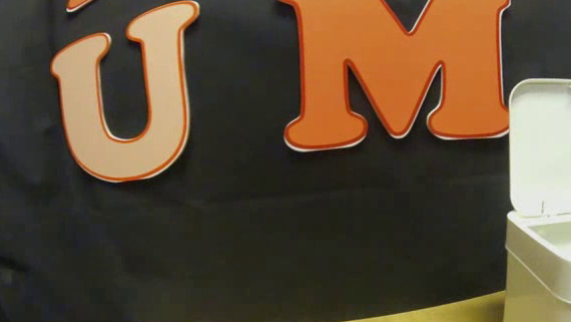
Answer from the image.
In three-dimensional space, how far apart are the surface at (218,278) and the surface at (479,131)? In mm, please.
289
In three-dimensional space, how far apart are the surface at (530,209) and the surface at (484,228)? In mm, please.
93
In three-dimensional space, how far apart are the surface at (468,75) and the surface at (175,253)? In mm, please.
321
what depth is the surface at (484,228) at
In mm, please.
260
Camera-to-surface at (530,209) range? In mm, please.
176
Tell me if the surface at (175,253) is nearer to the camera than 500 mm. Reply YES or NO.
YES
Judging by depth only, is the surface at (468,75) nearer to the viewer than the surface at (218,278)? Reply YES or NO.
YES
please estimate depth for the surface at (254,180)
In mm, please.
268
